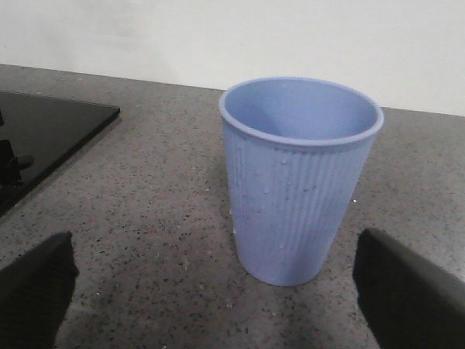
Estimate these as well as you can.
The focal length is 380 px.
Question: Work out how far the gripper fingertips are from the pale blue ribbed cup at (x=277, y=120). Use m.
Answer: 0.137 m

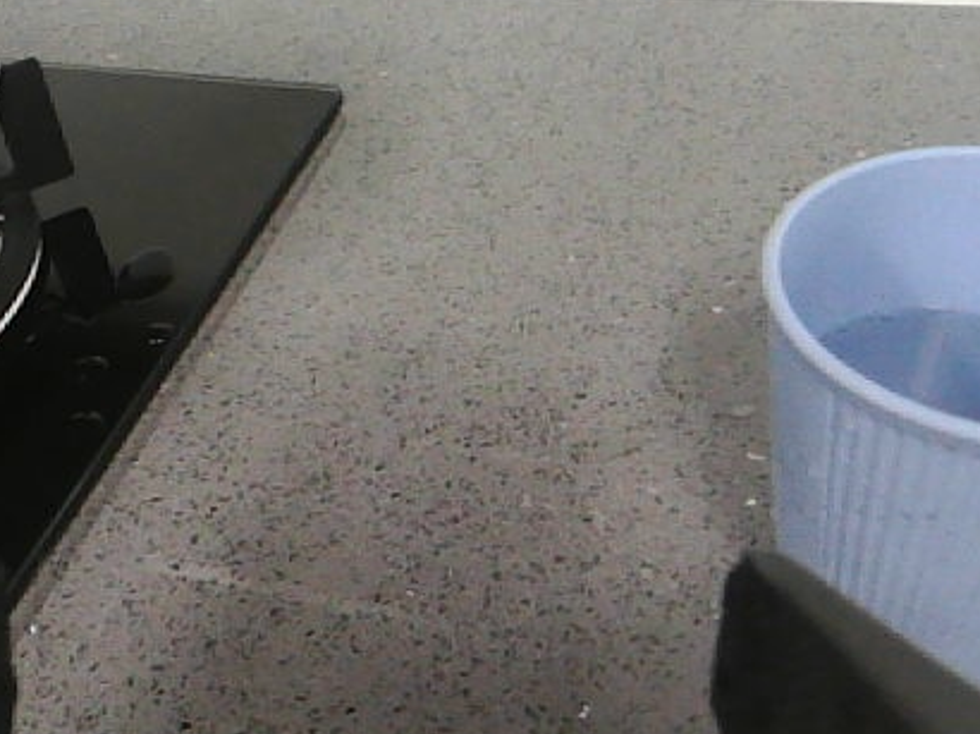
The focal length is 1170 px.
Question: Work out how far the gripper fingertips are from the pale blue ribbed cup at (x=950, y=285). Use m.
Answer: 0.176 m

